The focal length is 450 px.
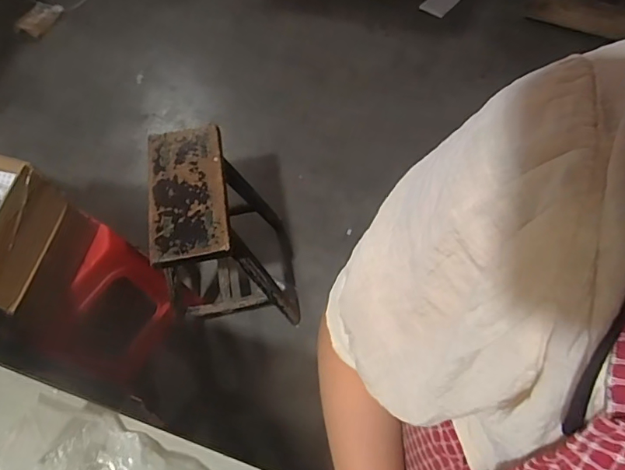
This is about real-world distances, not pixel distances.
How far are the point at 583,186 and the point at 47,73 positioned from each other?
247.4 centimetres

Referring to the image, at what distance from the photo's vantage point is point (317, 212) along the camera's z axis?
160.7 cm

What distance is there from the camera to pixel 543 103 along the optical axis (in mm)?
187

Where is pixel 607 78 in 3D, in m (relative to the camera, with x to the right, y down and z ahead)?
(0.116, -0.062, 0.179)

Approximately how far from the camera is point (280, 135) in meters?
1.730

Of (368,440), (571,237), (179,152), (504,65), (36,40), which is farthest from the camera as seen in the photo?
(36,40)

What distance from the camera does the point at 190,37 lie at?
90.50 inches

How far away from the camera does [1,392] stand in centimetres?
53.1

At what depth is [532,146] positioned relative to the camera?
0.614 feet

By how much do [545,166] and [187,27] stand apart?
2483 millimetres

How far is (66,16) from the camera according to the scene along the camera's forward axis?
7.498 ft

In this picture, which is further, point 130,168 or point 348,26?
point 348,26

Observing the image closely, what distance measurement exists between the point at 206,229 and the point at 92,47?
1.763 meters

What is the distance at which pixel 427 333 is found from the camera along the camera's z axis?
29.5 centimetres

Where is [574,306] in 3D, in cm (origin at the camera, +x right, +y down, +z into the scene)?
(11.0, 3.0, 19.1)

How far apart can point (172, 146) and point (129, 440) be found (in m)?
0.764

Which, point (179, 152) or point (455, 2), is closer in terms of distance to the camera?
point (179, 152)

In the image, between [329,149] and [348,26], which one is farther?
[348,26]

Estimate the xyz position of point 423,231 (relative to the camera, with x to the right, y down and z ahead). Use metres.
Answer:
(0.061, -0.002, 0.252)

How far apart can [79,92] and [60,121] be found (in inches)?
9.29

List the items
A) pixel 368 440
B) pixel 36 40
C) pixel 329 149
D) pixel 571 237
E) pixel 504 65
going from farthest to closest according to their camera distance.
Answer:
pixel 36 40 → pixel 504 65 → pixel 329 149 → pixel 368 440 → pixel 571 237

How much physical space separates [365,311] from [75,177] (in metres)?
1.738

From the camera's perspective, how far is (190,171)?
1.063 metres
